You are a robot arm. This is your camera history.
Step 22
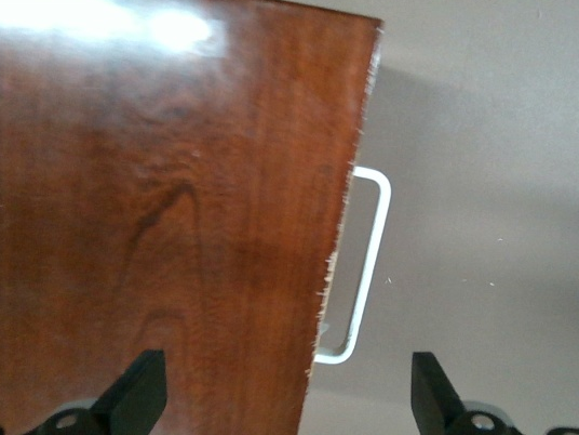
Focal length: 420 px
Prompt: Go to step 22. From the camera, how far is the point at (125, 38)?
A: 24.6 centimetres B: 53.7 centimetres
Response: A: 24.6 centimetres

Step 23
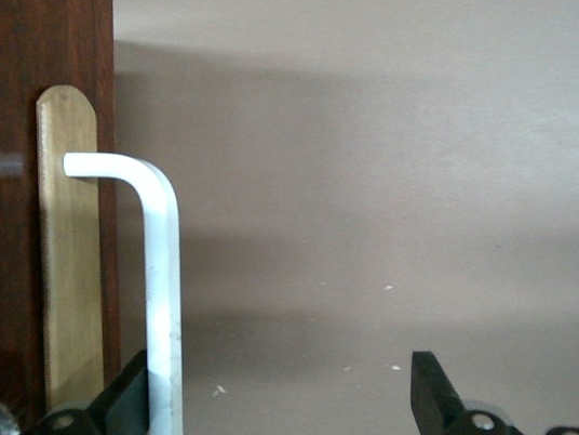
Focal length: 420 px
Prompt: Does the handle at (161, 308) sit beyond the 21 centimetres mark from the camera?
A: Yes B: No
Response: B: No

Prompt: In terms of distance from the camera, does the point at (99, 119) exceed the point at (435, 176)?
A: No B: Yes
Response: A: No

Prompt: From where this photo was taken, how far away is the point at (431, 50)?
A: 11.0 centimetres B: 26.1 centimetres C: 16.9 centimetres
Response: B: 26.1 centimetres

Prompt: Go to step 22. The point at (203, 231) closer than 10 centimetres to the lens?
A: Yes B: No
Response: B: No

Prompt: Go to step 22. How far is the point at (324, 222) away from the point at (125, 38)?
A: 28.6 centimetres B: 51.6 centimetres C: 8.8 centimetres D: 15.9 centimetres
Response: D: 15.9 centimetres

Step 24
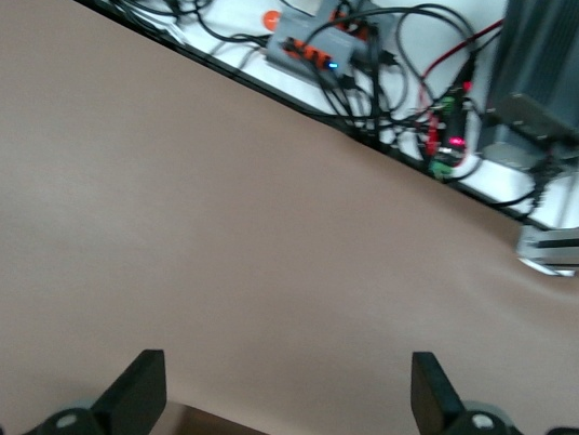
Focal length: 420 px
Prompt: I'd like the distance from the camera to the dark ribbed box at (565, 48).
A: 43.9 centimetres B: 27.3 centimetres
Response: A: 43.9 centimetres

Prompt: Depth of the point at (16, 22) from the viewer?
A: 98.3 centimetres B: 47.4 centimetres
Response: B: 47.4 centimetres

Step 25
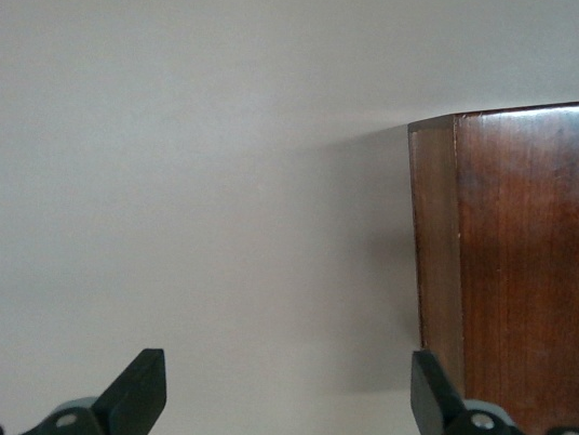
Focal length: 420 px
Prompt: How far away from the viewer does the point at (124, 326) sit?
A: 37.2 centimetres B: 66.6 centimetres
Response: B: 66.6 centimetres

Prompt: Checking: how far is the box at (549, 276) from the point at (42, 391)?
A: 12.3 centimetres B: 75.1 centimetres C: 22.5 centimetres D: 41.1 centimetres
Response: B: 75.1 centimetres

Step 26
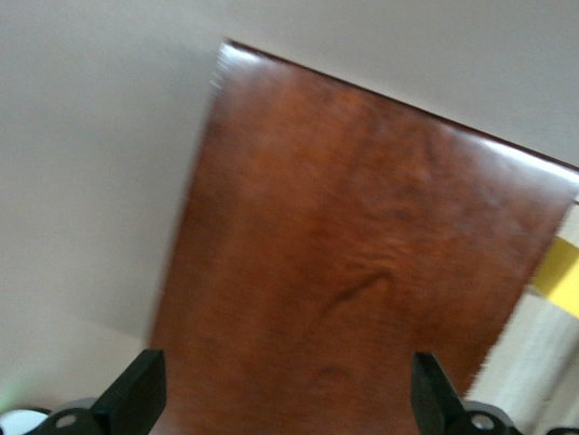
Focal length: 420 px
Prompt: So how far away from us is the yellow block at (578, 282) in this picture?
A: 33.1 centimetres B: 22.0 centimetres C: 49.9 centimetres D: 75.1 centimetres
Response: A: 33.1 centimetres

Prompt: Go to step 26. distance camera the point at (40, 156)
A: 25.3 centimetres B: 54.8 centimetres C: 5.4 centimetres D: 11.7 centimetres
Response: B: 54.8 centimetres

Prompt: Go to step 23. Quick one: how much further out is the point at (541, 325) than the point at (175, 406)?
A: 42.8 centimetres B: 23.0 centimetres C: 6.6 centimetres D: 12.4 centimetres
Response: D: 12.4 centimetres

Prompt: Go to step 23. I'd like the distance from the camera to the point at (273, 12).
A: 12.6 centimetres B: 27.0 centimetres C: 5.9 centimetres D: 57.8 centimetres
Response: B: 27.0 centimetres

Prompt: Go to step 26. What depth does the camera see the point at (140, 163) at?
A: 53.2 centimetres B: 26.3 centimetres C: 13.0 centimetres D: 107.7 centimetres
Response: A: 53.2 centimetres

